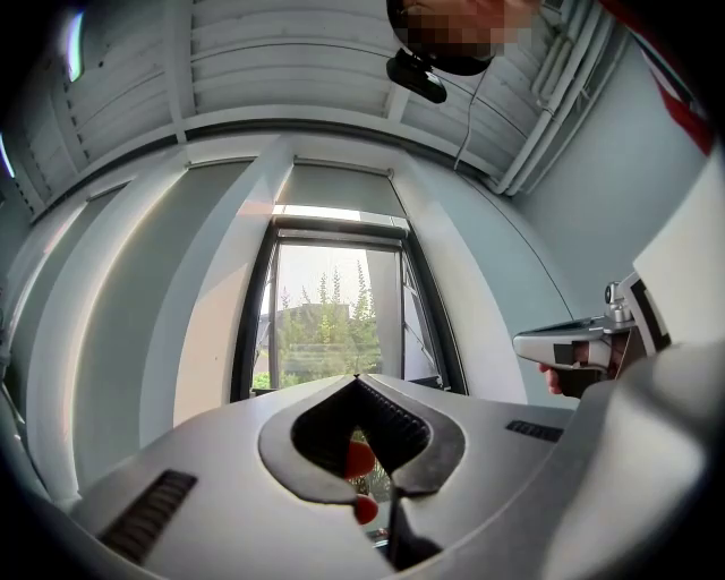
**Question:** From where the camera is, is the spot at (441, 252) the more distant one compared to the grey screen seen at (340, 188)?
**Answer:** no

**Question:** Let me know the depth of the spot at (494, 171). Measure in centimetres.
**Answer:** approximately 123 centimetres

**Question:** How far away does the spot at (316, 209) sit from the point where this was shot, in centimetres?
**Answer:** approximately 83 centimetres

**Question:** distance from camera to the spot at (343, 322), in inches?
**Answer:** approximately 34 inches

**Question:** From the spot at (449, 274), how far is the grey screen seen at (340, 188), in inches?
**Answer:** approximately 31 inches

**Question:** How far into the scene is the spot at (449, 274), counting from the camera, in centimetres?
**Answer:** approximately 66 centimetres

